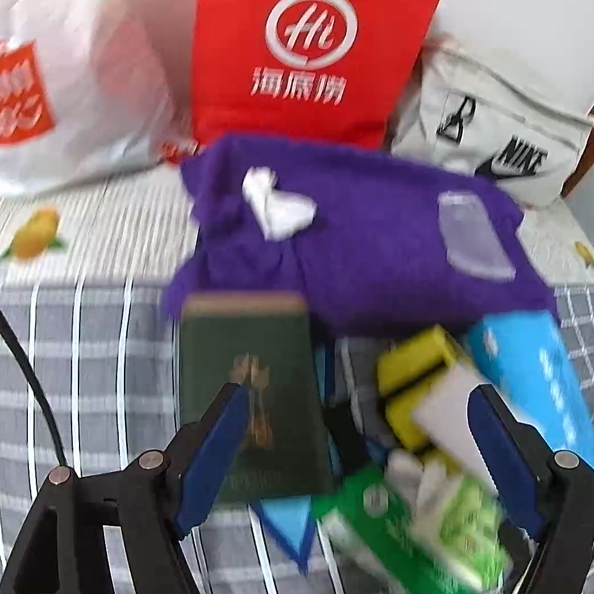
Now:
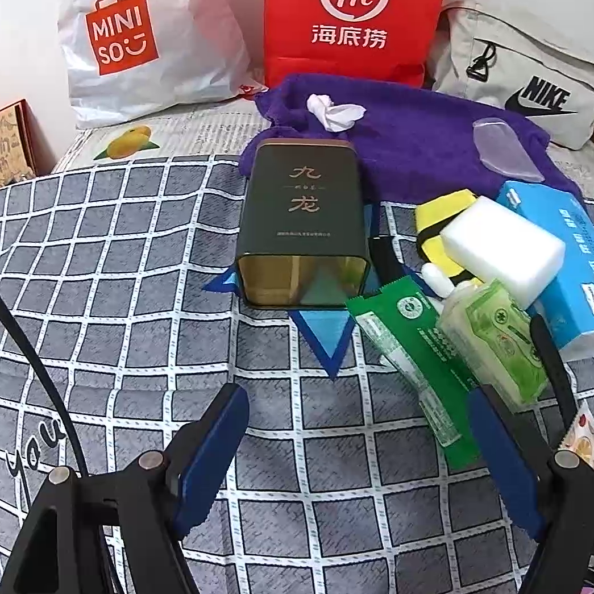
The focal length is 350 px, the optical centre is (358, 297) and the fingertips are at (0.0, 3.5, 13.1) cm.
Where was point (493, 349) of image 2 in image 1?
[461, 554]
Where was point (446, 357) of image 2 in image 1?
[413, 549]
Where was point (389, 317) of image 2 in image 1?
[355, 517]
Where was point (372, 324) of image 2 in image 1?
[339, 529]
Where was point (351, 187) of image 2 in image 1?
[304, 369]
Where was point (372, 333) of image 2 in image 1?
[339, 538]
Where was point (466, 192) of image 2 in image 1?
[437, 332]
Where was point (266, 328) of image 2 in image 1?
[227, 524]
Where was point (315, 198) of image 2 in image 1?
[263, 403]
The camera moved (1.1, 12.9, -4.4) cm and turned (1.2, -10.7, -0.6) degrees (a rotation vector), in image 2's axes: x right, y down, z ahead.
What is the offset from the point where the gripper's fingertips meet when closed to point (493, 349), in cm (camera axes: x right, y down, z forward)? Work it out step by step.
Same point in image 1: (461, 554)
Lens distortion: too large to triangulate
Estimated depth: about 18.6 cm
Right of the camera: about 7.6 cm
Down from the camera: about 3.0 cm
Offset = (right, down, depth) - fingertips = (7.6, 3.0, 18.6) - (0.0, 3.5, 13.1) = (7.6, -0.5, 5.5) cm
Would the fingertips close on that exact spot? no
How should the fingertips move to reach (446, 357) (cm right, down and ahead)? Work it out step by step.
Same point in image 1: (413, 549)
Lens distortion: too large to triangulate
Estimated depth: about 21.1 cm
Right of the camera: about 5.5 cm
Down from the camera: about 3.8 cm
Offset = (right, down, depth) - fingertips = (5.5, 3.8, 21.1) - (0.0, 3.5, 13.1) = (5.5, 0.3, 8.0) cm
Would the fingertips close on that exact spot? no
